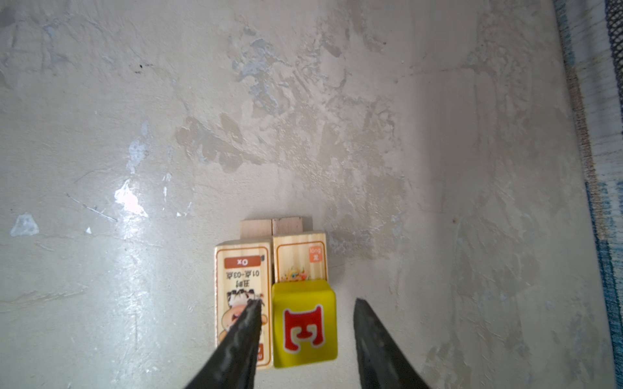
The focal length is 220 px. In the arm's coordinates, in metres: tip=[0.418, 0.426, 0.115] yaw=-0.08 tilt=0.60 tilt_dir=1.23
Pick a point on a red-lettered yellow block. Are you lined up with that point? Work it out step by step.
Red-lettered yellow block: at (303, 300)
Spot straight below the gripper: (304, 313)
Offset right in the image ≈ 0.000 m
Offset up in the image ≈ 0.005 m
Image right, in the arm's axes = (cos(yaw), sin(yaw)) = (cos(-0.08), sin(-0.08)) = (0.997, -0.080)
Image up, in the arm's axes = (-sin(yaw), cos(yaw)) = (0.080, 0.997)
Move = offset right × image right + offset up × image up = 0.000 × (0.997, -0.080) + 0.005 × (0.080, 0.997) = (0.000, 0.005) m
New position = tip + move = (0.418, 0.426) + (0.000, 0.005) = (0.418, 0.431) m
Distance to move = √(0.000² + 0.005²) = 0.005 m
Lined up (within 0.02 m)? 0.005 < 0.02, so yes
